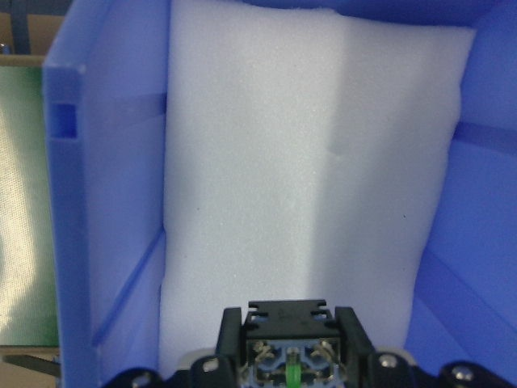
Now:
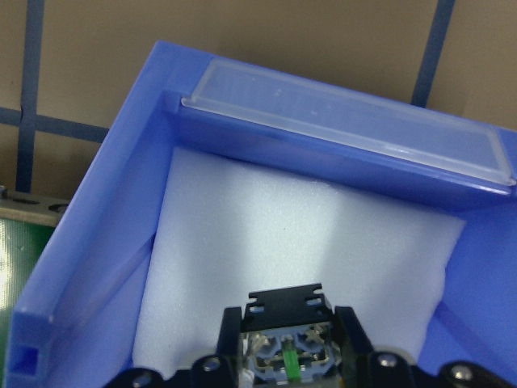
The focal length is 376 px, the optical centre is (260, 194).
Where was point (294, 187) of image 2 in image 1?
[300, 18]
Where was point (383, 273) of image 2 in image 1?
[399, 99]
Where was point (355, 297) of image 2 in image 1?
[374, 128]
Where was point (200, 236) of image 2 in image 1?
[213, 85]
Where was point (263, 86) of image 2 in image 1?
out of view
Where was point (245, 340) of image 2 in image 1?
moved
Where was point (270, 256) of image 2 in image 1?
[285, 97]
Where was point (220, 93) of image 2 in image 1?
out of view
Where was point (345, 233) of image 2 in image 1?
[357, 61]
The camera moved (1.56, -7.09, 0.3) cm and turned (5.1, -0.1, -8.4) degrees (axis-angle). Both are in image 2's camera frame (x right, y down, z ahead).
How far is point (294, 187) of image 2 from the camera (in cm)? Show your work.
In image 1: (300, 18)
Lens distortion: small
Corrected for the turn = (300, 18) rotated by (-5.1, 0.1, 8.4) degrees = (321, 65)
Parallax in y = 65 - 187 = -122 px
Pixels from centre = 65 - 194 = -129 px
Depth = (focal length × move down - pixels from centre × move ahead) / parallax = (376 × (-7.09) - (-129) × 0.3) / (-122) = (-2665.84 - (-38.7)) / (-122) = -2627.14 / (-122) = 21.5 cm
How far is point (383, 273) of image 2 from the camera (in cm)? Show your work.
In image 1: (399, 99)
Lens distortion: small
Corrected for the turn = (399, 99) rotated by (-5.1, 0.1, 8.4) degrees = (407, 155)
Parallax in y = 155 - 273 = -118 px
Pixels from centre = 155 - 194 = -39 px
Depth = (focal length × move down - pixels from centre × move ahead) / parallax = (376 × (-7.09) - (-39) × 0.3) / (-118) = (-2665.84 - (-11.7)) / (-118) = -2654.14 / (-118) = 22.5 cm
